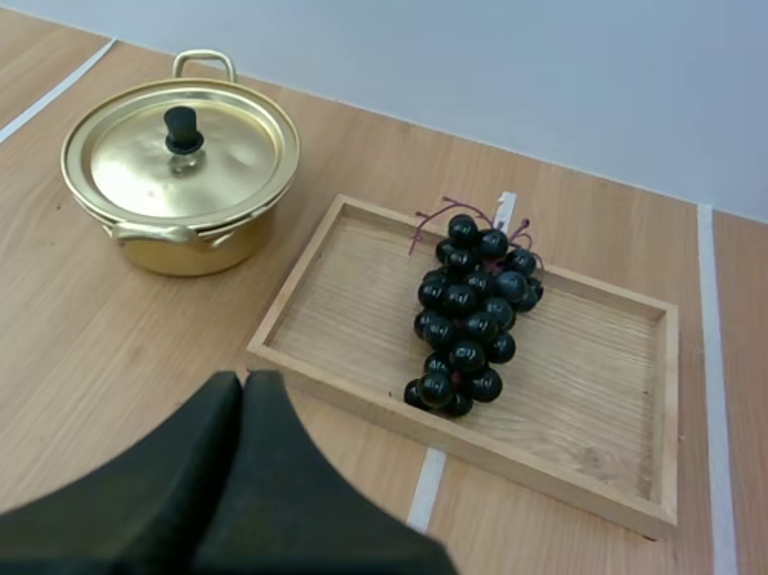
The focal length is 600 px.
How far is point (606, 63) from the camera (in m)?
0.471
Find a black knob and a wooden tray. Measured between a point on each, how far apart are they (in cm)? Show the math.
Black knob: at (184, 140), depth ≈ 41.6 cm
Wooden tray: at (580, 430), depth ≈ 36.8 cm
Difference across the image ≈ 31.8 cm
Depth difference = 41.6 - 36.8 = 4.8 cm
Straight-line distance = √(difference across the image² + depth difference²) = √(31.8² + 4.8²) = 32.2 cm
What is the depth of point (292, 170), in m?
0.420
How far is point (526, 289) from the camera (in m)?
0.386
